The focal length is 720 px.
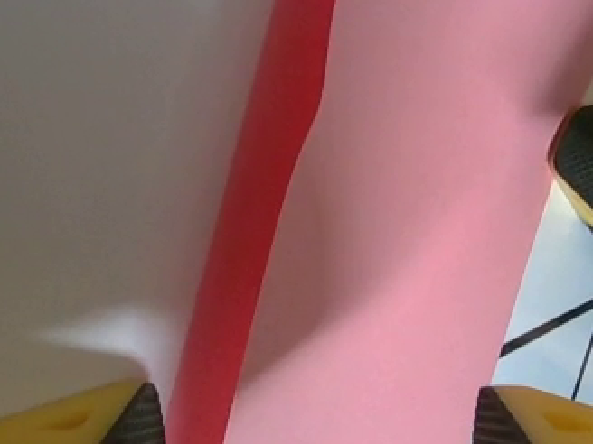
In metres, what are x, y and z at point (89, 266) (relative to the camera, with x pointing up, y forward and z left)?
(-0.005, 0.082, 0.023)

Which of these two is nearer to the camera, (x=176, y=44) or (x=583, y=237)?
(x=176, y=44)

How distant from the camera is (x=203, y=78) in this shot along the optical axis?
0.271ft

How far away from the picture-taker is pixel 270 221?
99 millimetres

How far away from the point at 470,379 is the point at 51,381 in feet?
0.35

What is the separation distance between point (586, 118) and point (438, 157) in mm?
46

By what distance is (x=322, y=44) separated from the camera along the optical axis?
0.09 m

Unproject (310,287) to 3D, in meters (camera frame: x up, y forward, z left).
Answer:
(-0.010, 0.112, -0.002)

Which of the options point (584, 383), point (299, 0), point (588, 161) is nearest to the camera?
point (299, 0)

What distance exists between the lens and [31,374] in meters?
0.08

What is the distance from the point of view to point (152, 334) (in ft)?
0.30

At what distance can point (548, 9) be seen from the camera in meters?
0.13

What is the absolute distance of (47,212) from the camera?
75 mm

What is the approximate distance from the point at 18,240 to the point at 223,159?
2.6 centimetres

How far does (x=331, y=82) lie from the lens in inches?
3.82

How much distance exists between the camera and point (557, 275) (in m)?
0.18

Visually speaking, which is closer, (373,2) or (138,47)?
(138,47)

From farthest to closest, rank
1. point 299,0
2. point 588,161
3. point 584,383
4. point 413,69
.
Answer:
point 584,383 > point 588,161 > point 413,69 > point 299,0

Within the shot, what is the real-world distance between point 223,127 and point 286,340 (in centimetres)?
3.9

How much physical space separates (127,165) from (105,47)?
1.4 cm

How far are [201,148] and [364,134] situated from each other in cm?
2.9

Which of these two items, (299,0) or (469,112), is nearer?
(299,0)

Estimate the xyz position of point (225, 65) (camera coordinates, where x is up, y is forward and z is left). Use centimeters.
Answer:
(1.9, 8.4, 0.8)
